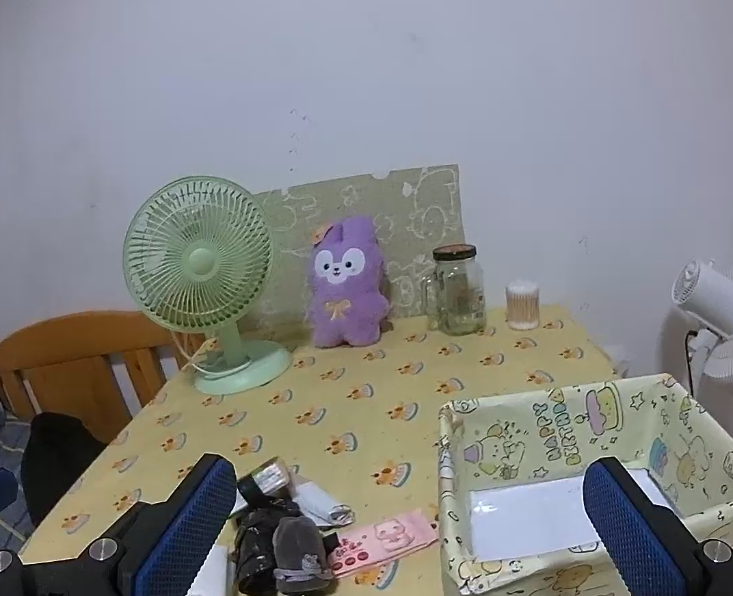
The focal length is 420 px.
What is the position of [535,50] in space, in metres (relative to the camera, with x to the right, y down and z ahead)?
(0.303, -0.481, 0.657)

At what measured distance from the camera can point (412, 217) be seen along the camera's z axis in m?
0.775

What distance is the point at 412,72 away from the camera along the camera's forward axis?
698 millimetres

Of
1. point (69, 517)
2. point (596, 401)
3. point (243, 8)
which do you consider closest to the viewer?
point (596, 401)

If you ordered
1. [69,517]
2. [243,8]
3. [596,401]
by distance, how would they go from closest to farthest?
[596,401]
[69,517]
[243,8]

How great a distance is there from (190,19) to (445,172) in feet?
2.092

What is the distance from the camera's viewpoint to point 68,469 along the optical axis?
72.6 centimetres

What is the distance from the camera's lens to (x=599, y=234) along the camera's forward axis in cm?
74.0

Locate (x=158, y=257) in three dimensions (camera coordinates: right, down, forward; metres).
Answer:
(-0.284, -0.060, 0.525)

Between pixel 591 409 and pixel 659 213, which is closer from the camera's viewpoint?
pixel 591 409

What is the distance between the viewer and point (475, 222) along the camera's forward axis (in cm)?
76.4

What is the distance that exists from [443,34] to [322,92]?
250mm

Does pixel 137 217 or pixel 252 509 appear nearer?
pixel 252 509

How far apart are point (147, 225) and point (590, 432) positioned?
0.563 meters

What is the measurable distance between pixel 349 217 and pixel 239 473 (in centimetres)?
51.0

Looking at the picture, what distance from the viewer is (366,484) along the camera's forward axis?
1.245ft

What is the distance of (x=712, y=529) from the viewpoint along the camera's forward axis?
0.459ft

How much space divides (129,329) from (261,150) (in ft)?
1.629

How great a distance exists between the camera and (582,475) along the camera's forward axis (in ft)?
0.991

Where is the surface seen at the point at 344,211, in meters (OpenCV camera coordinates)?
(-0.042, -0.164, 0.785)

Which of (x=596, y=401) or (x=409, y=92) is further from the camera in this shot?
(x=409, y=92)

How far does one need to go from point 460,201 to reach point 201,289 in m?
0.480

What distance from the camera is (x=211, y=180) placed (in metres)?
0.531
